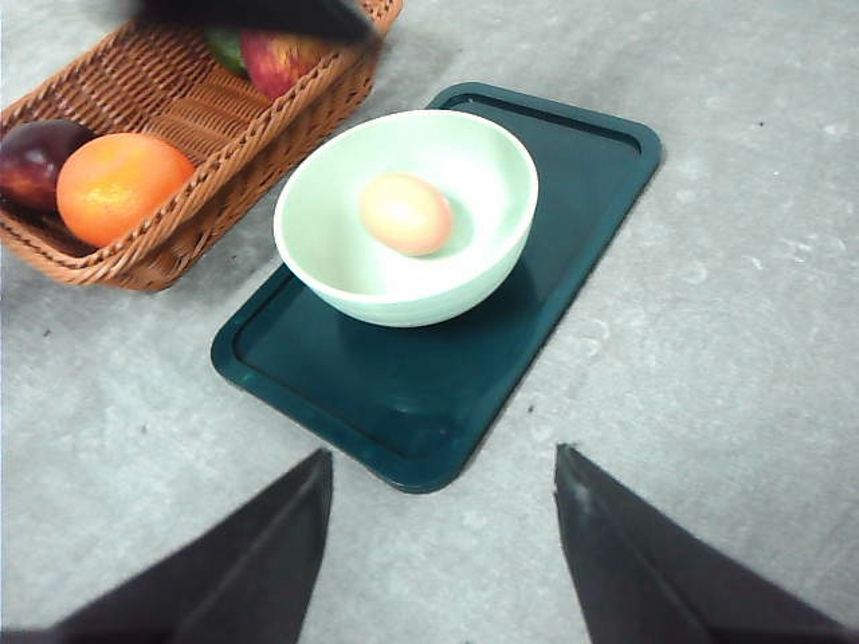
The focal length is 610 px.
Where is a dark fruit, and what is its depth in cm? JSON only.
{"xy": [39, 158], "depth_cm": 36.5}
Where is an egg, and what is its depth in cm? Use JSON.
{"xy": [404, 211], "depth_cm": 32.8}
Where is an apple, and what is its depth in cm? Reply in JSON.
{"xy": [298, 55], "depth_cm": 39.2}
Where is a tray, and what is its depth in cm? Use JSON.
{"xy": [571, 200], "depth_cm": 36.4}
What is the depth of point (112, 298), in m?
0.383
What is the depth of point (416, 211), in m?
0.326
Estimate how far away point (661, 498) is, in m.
0.264
